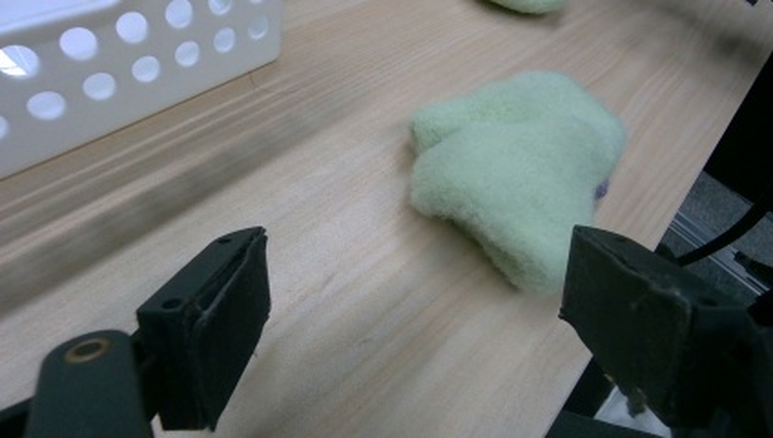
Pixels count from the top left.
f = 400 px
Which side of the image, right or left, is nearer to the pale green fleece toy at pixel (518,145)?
right

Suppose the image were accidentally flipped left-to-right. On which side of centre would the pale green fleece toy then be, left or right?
left

